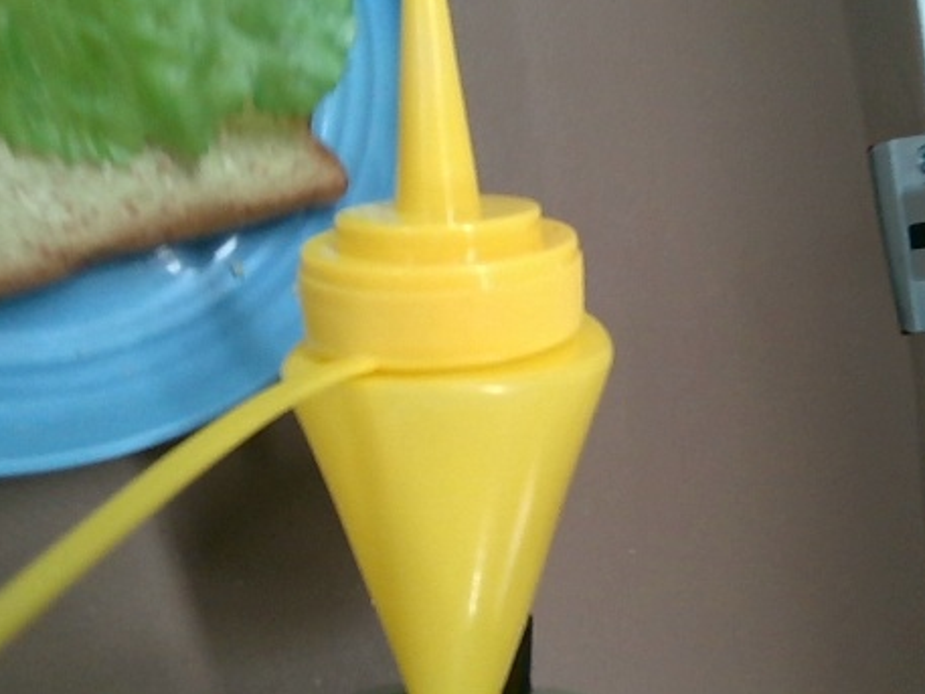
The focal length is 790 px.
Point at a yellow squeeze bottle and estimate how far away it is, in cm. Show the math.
Position in the image: (446, 452)
Endpoints: (316, 457), (609, 364)
Size in the image = √((609 − 316)² + (457 − 364)²) = 307 px
True size ≈ 4.3 cm
Depth = focal length × true size / size in the image = 790 × 4.3 / 307 = 11.1 cm
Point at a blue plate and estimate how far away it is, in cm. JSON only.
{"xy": [96, 367], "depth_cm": 17.8}
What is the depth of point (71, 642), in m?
0.186
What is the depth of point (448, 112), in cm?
10.5
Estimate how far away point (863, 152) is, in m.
0.320
